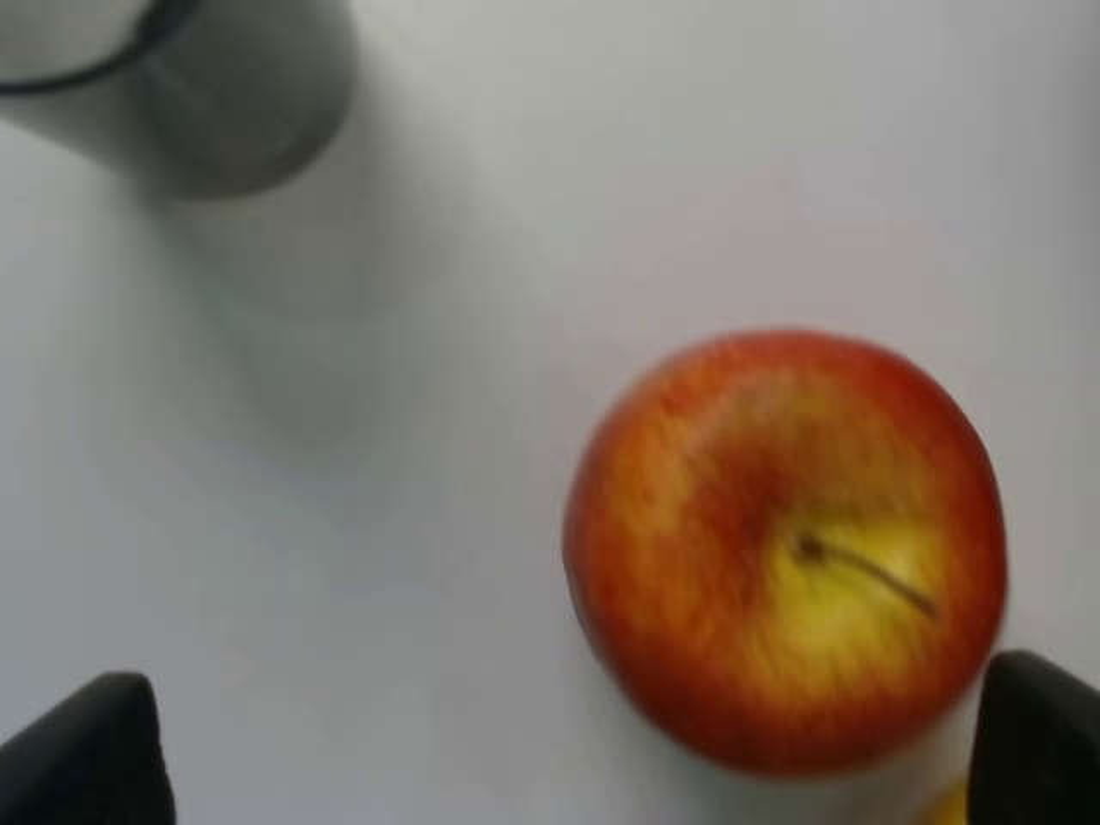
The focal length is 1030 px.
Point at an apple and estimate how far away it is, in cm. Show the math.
Position in the image: (786, 547)
Edge pixels: (784, 332), (784, 776)
Size in the image = 776 − 332 = 444 px
Physical size ≈ 7.1 cm
Distance = focal length × physical size ÷ size in the image = 1030 × 7.1 ÷ 444 = 16.5 cm
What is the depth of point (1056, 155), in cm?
23.0
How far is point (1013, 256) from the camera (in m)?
0.231
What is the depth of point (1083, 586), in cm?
23.3
